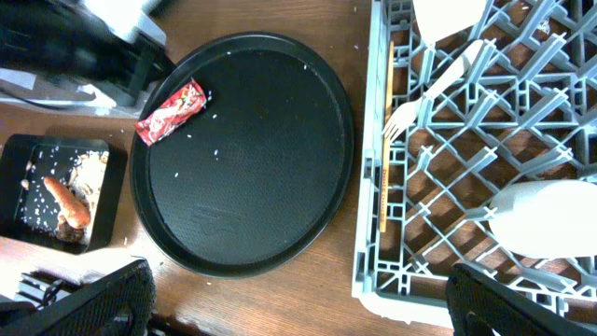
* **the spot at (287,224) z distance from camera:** 40.7 centimeters
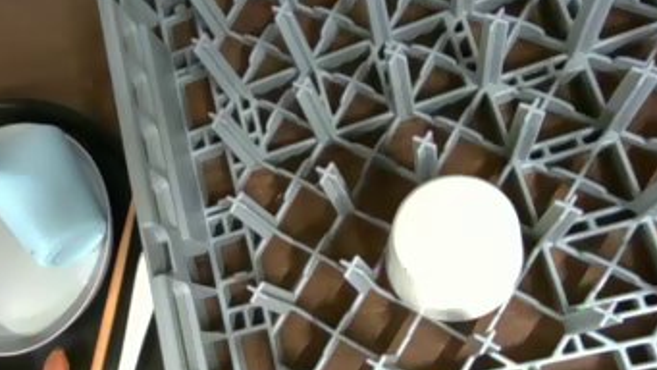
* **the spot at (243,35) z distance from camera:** 46.3 centimeters
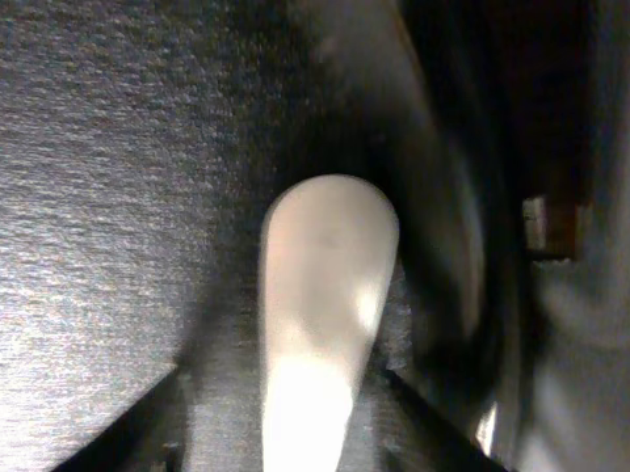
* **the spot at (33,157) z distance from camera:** 6.8 centimeters
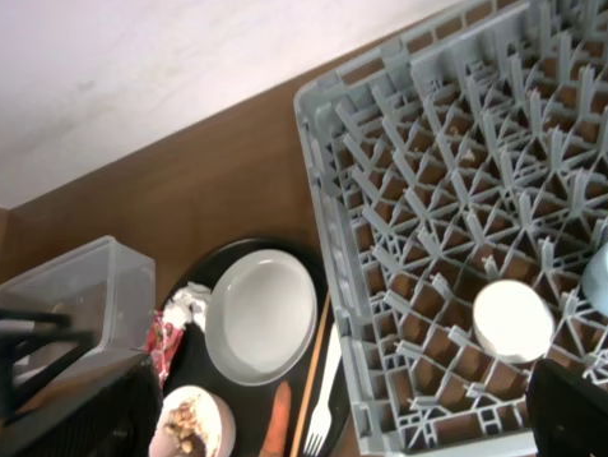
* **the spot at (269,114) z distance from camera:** 75.7 centimeters
